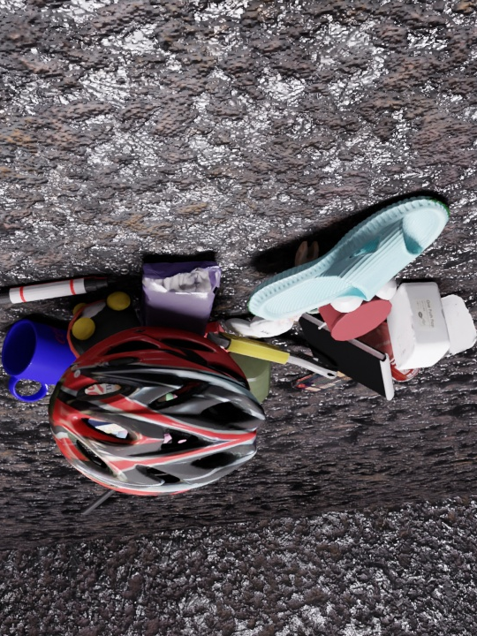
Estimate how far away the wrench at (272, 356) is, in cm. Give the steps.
Edges: (213, 341), (335, 372)
Actual size parallel to the image plane: about 19.3 cm
Size in pixels = sqrt((335 - 213)^2 + (372 - 341)^2) = 126 px
Focal length: about 810 px
Distance = focal length * actual size / size in pixels = 810 * 19.3 / 126 = 124.1 cm
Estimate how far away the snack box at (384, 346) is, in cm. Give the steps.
Edges: (373, 329), (407, 380)
Actual size parallel to the image plane: about 10.0 cm
Size in pixels = sqrt((407 - 373)^2 + (380 - 329)^2) = 61 px
Distance = focal length * actual size / size in pixels = 810 * 10.0 / 61 = 132.8 cm
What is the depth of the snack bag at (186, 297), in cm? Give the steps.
Edges: (142, 284), (219, 284)
Actual size parallel to the image plane: about 10.1 cm
Size in pixels = 219 - 142 = 77 px
Distance = focal length * actual size / size in pixels = 810 * 10.1 / 77 = 106.2 cm
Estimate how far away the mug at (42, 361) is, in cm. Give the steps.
Edges: (30, 319), (30, 402)
Actual size parallel to the image plane: about 11.5 cm
Size in pixels = 402 - 319 = 83 px
Distance = focal length * actual size / size in pixels = 810 * 11.5 / 83 = 112.2 cm
